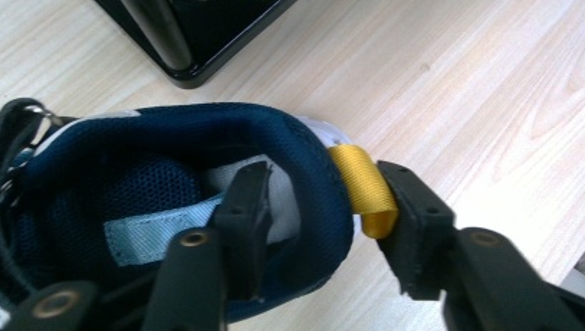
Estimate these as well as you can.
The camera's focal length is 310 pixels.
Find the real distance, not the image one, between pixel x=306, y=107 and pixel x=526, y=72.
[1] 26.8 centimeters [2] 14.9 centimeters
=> [2] 14.9 centimeters
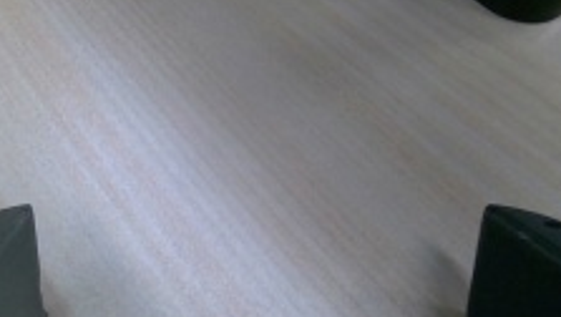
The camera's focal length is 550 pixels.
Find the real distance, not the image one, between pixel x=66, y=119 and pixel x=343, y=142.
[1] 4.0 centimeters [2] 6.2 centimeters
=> [2] 6.2 centimeters
